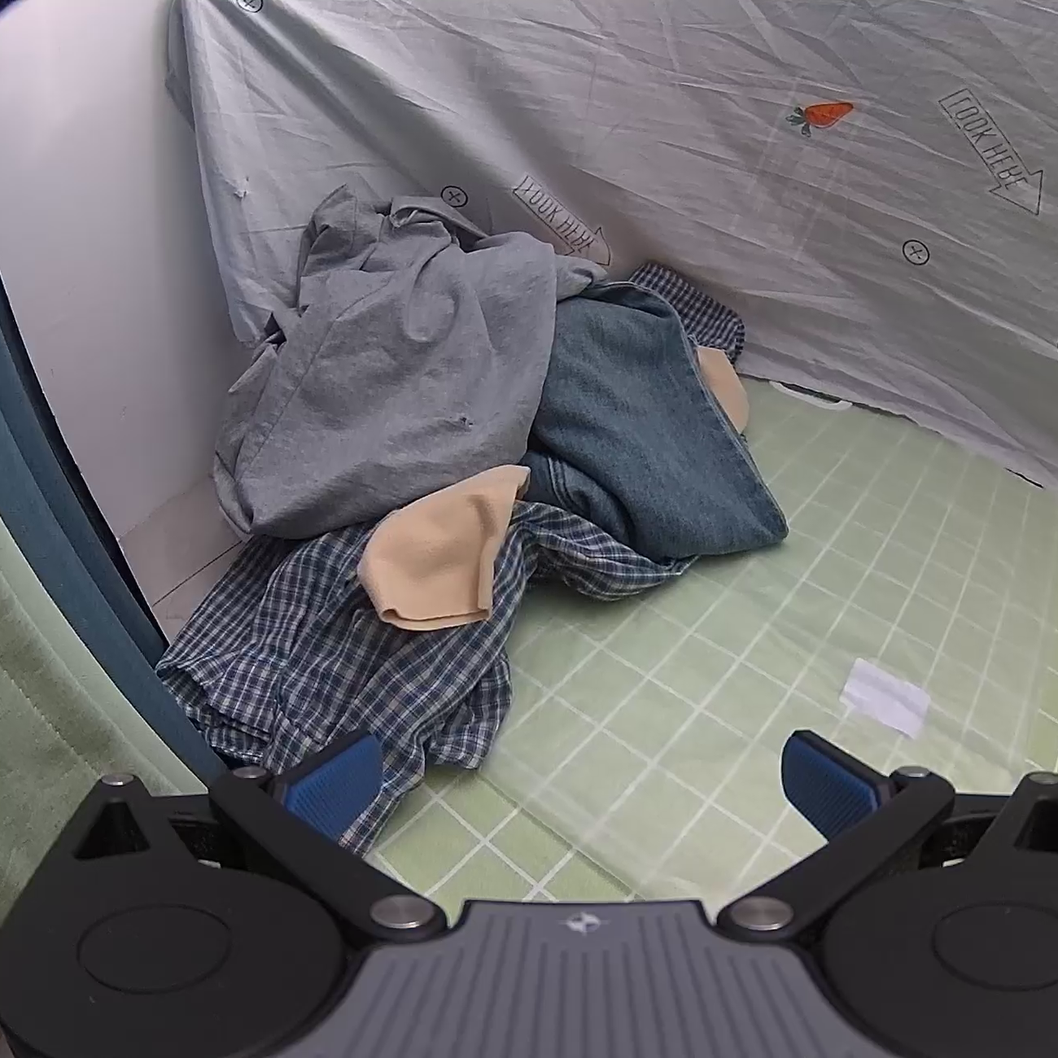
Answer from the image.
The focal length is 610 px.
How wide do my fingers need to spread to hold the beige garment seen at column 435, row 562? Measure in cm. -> Approx. 6.4 centimeters
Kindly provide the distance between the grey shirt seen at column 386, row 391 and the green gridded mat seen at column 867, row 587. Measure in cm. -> Approx. 37.9 centimeters
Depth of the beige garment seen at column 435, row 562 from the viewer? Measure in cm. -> Approx. 30.0 centimeters
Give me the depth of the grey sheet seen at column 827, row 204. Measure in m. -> Approx. 0.507 meters
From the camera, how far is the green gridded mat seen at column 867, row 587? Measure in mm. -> Approx. 413 millimeters
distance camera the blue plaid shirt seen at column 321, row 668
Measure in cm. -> Approx. 29.5 centimeters
